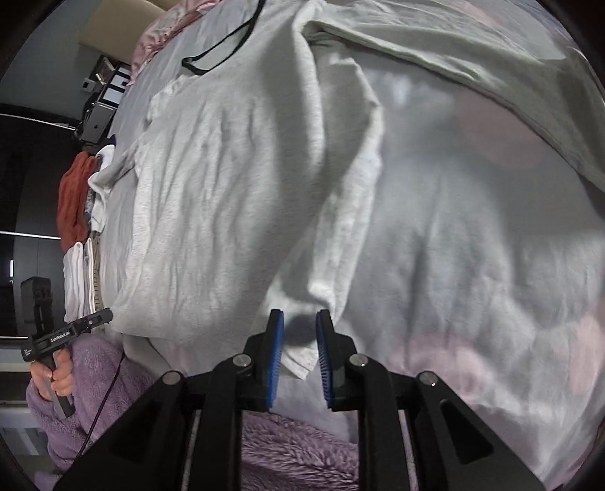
### Depth of point (264, 174) from the viewer? No need to be exact.
7 inches

### Please compare point (127, 181) and point (294, 433) and say which is nearer to the camera.
point (294, 433)

### From this vantage point, how far off is point (214, 122)? No need to be exact.
9 inches

### Which one's further back, point (468, 166) or point (274, 428)?
point (274, 428)

### Estimate the camera's range to point (402, 262). No need to be exact.
5 inches

